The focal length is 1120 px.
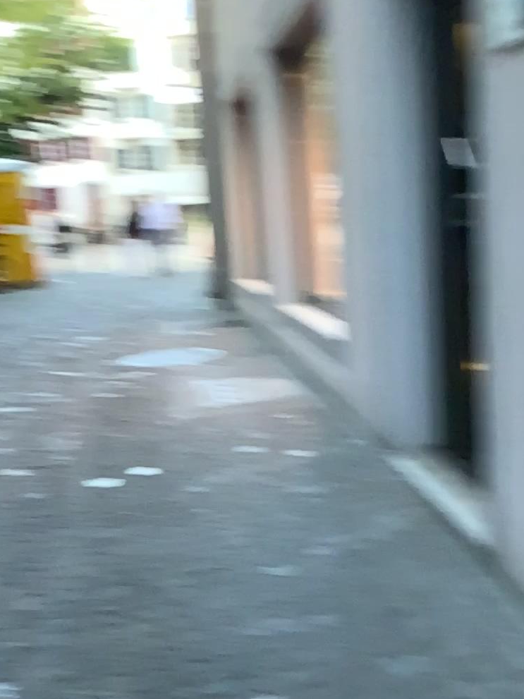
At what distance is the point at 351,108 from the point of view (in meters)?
4.48

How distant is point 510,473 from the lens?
8.14 feet

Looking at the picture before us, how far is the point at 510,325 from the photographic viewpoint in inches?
94.9

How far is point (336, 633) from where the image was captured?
9.69ft

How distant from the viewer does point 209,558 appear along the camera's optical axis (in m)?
3.64

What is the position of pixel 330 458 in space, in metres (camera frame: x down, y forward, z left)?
(0.47, 4.79, -0.29)

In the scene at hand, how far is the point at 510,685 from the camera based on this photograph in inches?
101

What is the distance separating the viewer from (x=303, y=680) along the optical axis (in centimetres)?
269

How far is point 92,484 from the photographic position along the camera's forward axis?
15.1 feet

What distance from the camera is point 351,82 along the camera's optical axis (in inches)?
175
